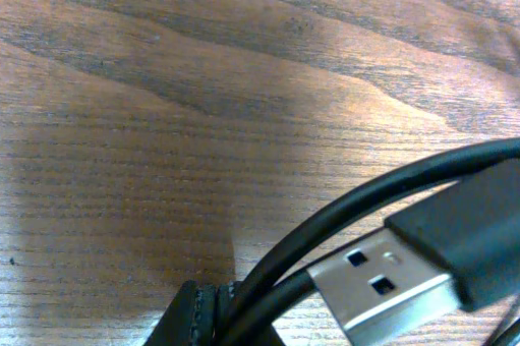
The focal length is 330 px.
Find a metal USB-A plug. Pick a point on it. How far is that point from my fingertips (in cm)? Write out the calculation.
Where the fingertips would meet: at (211, 300), depth ≈ 9.5 cm
Metal USB-A plug: at (388, 290), depth ≈ 5.8 cm
Ahead = object depth - fingertip depth = 5.8 - 9.5 = -3.7 cm
Right of the fingertips ≈ 3.2 cm
Down from the fingertips ≈ -1.5 cm
Total distance = √(ahead² + right² + down²) = √((-3.7)² + 3.2² + (-1.5)²) = 5.1 cm
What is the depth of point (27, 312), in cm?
9.2
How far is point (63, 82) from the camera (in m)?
0.09
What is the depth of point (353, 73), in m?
0.10
